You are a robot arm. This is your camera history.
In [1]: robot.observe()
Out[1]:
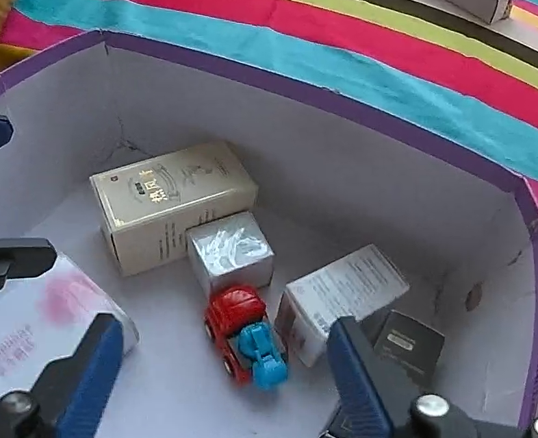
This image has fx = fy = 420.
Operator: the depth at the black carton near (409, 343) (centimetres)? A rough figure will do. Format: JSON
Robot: {"answer_cm": 22}
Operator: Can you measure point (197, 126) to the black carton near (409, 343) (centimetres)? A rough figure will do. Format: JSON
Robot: {"answer_cm": 19}
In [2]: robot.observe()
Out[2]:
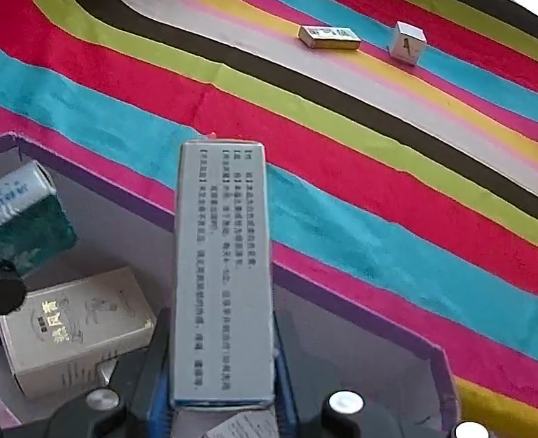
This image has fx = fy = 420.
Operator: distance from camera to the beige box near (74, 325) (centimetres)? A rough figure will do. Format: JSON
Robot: {"answer_cm": 21}
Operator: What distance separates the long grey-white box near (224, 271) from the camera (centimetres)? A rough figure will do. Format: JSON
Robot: {"answer_cm": 10}
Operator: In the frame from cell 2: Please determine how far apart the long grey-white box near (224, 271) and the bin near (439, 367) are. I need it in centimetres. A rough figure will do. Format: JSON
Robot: {"answer_cm": 17}
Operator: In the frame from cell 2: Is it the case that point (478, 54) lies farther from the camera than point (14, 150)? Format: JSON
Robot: {"answer": true}
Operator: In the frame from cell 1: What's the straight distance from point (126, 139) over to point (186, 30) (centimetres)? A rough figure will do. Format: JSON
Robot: {"answer_cm": 11}
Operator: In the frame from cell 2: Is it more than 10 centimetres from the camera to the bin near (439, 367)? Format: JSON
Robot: {"answer": true}
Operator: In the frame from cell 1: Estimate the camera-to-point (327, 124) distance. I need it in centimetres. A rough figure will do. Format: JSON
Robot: {"answer_cm": 23}
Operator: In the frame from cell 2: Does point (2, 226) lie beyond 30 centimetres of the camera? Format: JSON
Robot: {"answer": false}
